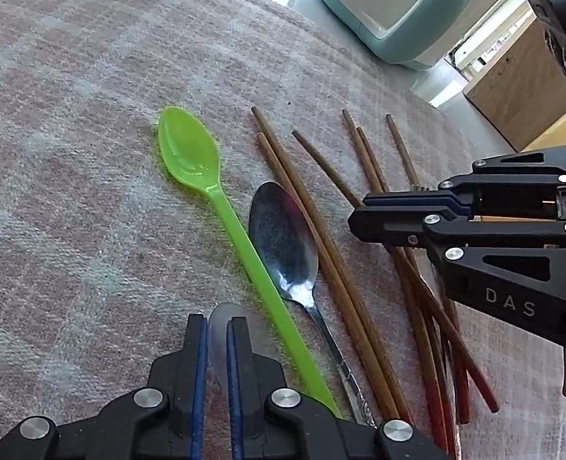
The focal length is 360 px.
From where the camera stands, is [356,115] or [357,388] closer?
[357,388]

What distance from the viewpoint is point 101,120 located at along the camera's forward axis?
5.61 inches

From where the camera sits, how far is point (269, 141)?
0.603ft

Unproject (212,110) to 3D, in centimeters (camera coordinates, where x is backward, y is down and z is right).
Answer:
(-17.7, -6.2, -3.5)

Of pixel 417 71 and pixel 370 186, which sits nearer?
pixel 370 186

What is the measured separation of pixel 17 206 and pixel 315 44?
24.1 centimetres

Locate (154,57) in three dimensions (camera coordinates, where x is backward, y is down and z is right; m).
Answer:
(-0.173, -0.094, -0.066)

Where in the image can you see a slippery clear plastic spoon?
(220, 319)

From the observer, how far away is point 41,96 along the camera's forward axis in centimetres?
13.1

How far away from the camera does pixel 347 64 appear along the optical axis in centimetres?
27.2

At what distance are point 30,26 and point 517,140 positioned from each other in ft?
1.92

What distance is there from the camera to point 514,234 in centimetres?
11.4

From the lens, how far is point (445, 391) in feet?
0.58

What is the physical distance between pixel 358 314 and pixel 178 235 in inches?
3.56

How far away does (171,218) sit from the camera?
142mm

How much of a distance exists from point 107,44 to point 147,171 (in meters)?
0.09

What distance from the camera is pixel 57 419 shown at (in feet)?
0.30

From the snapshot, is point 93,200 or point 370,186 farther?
point 370,186
